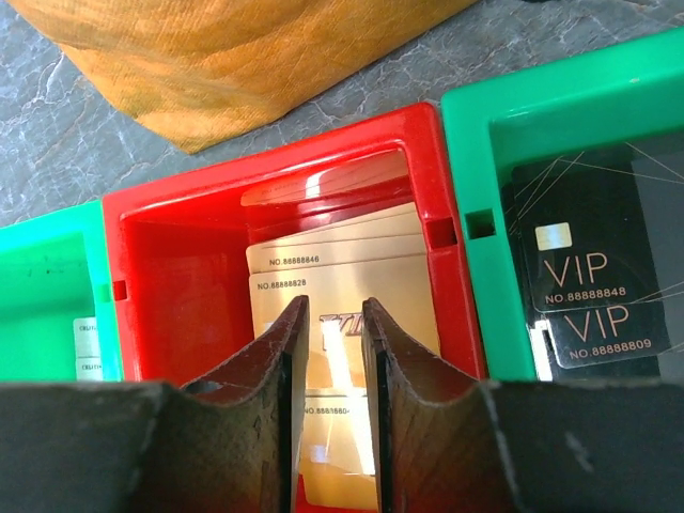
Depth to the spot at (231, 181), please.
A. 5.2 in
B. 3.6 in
A
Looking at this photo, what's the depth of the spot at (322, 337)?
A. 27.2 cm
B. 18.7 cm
B
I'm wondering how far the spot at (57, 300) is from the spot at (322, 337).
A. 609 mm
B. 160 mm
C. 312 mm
B
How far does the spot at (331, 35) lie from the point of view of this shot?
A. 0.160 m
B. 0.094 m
A
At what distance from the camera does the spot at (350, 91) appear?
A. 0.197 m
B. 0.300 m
A
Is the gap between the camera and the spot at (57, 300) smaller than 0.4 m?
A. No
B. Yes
B
